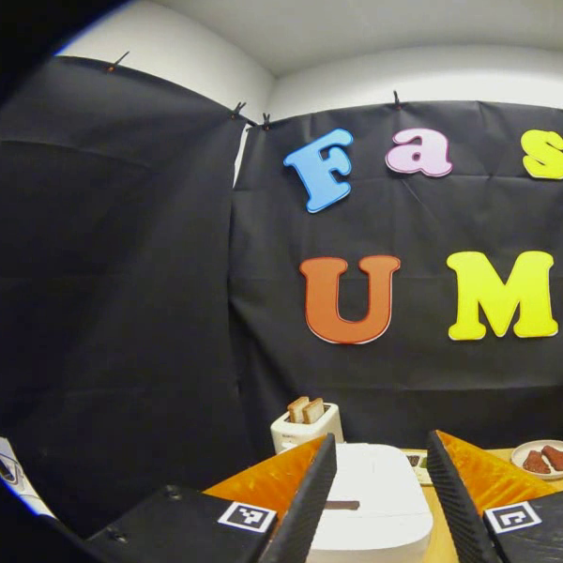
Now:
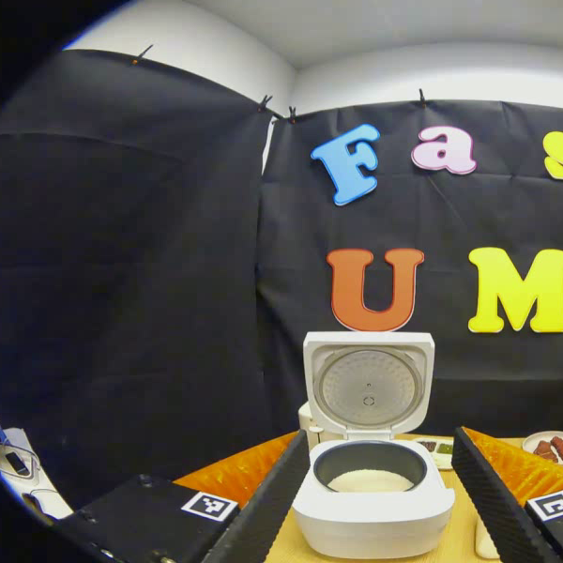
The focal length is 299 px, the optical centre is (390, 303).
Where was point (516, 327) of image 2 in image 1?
[499, 332]
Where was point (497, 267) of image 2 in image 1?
[477, 272]
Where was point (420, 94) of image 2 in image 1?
[395, 96]
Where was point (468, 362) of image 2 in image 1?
[450, 371]
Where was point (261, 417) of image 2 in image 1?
[237, 431]
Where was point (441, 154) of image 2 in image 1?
[416, 156]
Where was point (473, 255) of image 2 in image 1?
[451, 260]
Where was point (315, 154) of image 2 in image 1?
[288, 160]
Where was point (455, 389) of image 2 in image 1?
[438, 400]
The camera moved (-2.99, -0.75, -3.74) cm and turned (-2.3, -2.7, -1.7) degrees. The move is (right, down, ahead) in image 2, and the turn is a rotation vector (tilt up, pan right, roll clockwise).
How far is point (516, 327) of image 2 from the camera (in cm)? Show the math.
In image 1: (499, 332)
Lens distortion: too large to triangulate
Depth ≈ 81.4 cm
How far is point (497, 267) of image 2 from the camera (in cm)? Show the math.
In image 1: (477, 272)
Lens distortion: too large to triangulate
Depth ≈ 83.3 cm
